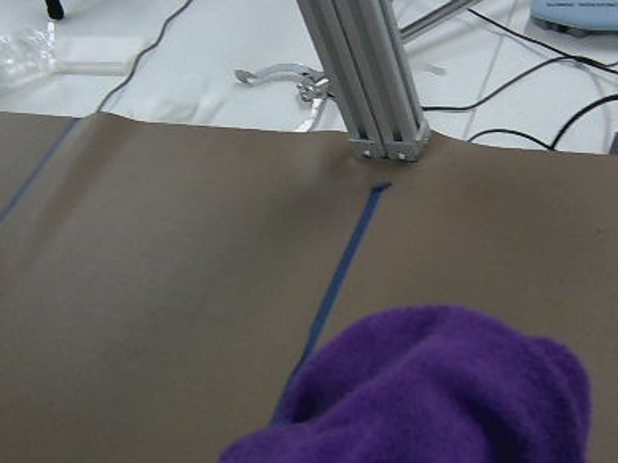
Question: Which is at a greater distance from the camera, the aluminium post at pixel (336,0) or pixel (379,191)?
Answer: pixel (379,191)

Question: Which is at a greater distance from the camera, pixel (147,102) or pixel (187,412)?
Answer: pixel (147,102)

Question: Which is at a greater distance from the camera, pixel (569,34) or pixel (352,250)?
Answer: pixel (569,34)

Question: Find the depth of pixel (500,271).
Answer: 54.0 cm

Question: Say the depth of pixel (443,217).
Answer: 59.0 cm

